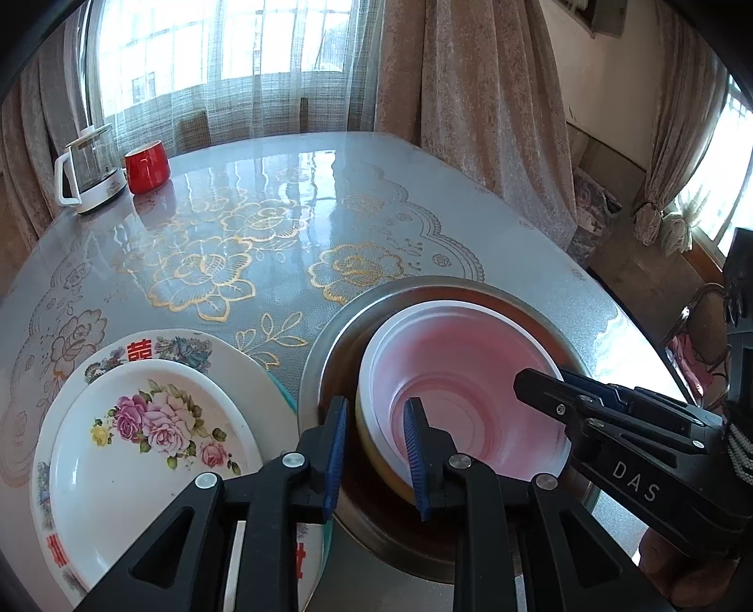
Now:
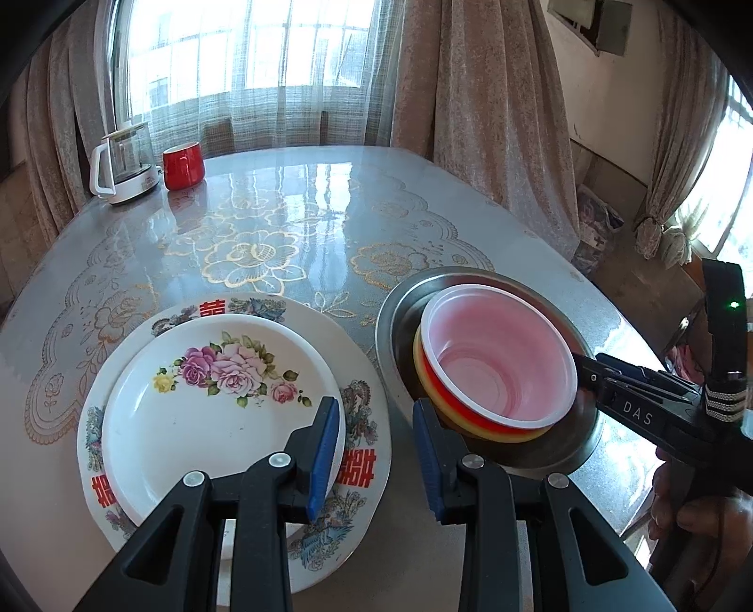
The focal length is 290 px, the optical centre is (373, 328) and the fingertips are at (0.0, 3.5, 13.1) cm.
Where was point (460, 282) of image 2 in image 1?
[423, 298]
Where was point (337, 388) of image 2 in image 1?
[260, 458]
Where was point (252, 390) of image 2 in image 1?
[182, 449]
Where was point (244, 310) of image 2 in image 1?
[170, 353]
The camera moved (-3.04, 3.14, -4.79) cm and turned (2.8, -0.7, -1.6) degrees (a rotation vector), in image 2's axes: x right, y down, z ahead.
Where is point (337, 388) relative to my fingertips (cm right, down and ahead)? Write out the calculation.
Same point in image 1: (260, 458)
Lens distortion: too large to triangulate
Depth by eye ≈ 15.8 cm
Right of the camera = (x - centre x) * depth / focal length = (337 - 373) * 15.8 / 290 = -2.0 cm
Down from the camera = (y - centre y) * depth / focal length = (388 - 328) * 15.8 / 290 = 3.3 cm
Offset = (right, down, depth) - fingertips = (-2.0, 3.3, 15.8) - (0.0, 3.5, 13.1) = (-2.0, -0.2, 2.7) cm
Between the fingers? no
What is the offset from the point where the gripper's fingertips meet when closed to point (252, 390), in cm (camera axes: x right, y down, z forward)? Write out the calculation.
Same point in image 1: (182, 449)
Lens distortion: too large to triangulate
Depth by eye ≈ 17.2 cm
Right of the camera ≈ -7.8 cm
Down from the camera ≈ 3.9 cm
Offset = (right, down, depth) - fingertips = (-7.8, 3.9, 17.2) - (0.0, 3.5, 13.1) = (-7.8, 0.4, 4.1) cm
Between the fingers? no
